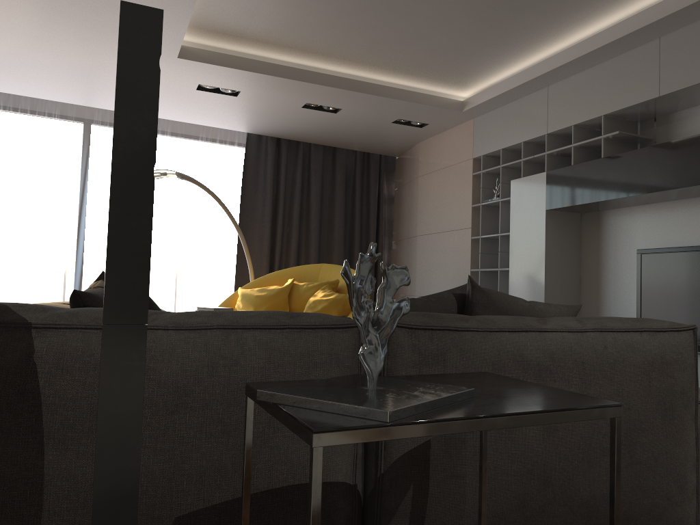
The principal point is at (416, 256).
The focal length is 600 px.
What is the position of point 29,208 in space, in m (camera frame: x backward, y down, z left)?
(-6.12, -0.49, 3.93)

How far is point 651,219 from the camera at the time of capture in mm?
4484

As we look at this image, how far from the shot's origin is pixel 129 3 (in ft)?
3.57

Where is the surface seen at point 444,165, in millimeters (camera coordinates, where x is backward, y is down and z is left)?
(-6512, -990, -310)

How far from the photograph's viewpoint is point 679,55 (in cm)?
387

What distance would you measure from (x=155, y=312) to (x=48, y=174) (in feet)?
18.6

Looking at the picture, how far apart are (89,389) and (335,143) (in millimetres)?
6146

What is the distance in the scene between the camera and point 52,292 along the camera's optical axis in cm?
620

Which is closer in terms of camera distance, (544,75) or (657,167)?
(657,167)

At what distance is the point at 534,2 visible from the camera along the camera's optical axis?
3983 millimetres

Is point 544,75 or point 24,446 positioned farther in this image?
point 544,75

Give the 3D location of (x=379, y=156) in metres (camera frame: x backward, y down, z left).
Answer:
(-7.87, -1.30, 0.48)

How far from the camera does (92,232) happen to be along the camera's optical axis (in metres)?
6.43

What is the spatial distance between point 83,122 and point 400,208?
3.67 meters

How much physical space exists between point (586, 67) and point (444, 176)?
2225 millimetres

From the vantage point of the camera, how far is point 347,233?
7.76 metres

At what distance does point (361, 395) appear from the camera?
1.03 m

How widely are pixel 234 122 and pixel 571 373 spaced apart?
5570mm

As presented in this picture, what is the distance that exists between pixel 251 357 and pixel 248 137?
599 centimetres

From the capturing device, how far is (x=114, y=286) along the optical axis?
1.06m

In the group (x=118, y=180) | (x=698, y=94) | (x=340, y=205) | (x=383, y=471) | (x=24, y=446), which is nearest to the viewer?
(x=118, y=180)

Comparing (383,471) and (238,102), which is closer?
(383,471)

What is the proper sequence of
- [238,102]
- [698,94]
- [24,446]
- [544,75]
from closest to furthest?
[24,446], [698,94], [544,75], [238,102]
